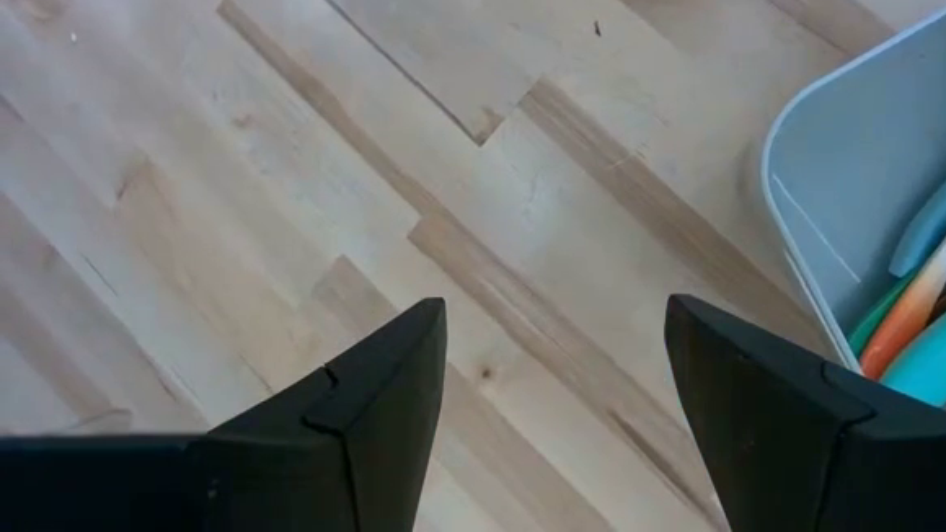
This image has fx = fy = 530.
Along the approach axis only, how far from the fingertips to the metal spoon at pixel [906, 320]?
72 mm forward.
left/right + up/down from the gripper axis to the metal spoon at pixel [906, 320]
Shift 130 mm right and 40 mm down.
